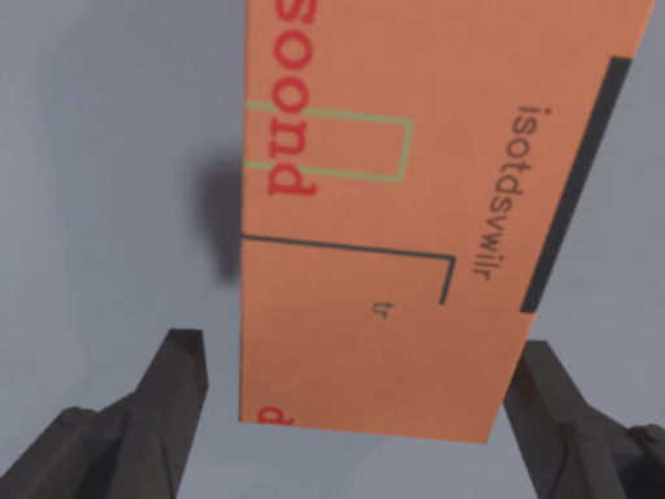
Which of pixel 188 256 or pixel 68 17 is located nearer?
pixel 68 17

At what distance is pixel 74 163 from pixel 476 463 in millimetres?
177

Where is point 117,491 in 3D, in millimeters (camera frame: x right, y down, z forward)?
(-39, 44, 97)

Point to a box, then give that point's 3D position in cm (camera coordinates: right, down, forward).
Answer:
(411, 199), at (1.4, -0.9, 9.7)

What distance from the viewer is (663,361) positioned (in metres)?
0.178

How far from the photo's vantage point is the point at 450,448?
0.203 meters

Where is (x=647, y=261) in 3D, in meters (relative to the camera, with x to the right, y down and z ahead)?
(0.094, 0.004, 0.158)

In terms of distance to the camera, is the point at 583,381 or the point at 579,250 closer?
the point at 579,250

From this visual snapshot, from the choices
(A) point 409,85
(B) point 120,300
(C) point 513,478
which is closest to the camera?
(A) point 409,85

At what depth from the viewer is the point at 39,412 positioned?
0.650 feet

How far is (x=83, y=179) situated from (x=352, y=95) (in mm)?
95

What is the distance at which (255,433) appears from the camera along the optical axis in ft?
0.661

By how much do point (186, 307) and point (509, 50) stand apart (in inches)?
4.94

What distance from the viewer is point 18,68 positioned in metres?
0.133

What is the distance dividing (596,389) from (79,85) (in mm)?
188

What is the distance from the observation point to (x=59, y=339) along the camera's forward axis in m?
0.179

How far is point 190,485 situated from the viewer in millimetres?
219

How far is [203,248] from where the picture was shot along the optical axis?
159 millimetres
